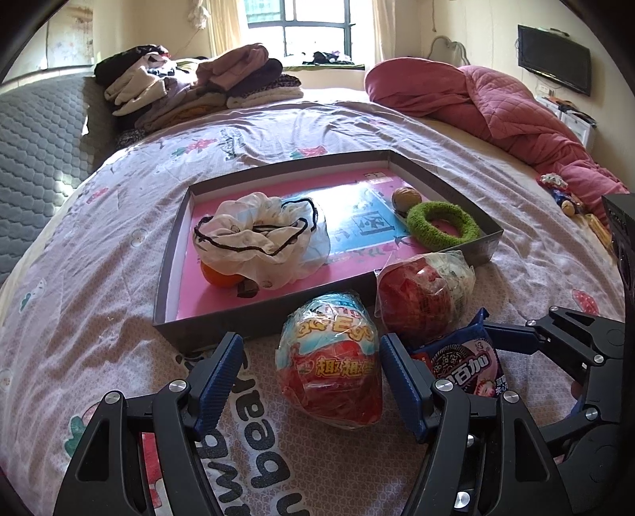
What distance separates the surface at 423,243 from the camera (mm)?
I'd say 204 mm.
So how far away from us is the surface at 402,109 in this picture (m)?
Roughly 0.68 m from the viewpoint.
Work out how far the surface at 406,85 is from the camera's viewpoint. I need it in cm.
63 cm, roughly.
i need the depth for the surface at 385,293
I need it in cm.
I'd say 13 cm.
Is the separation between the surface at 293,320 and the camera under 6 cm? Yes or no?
no
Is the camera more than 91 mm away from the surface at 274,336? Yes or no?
yes
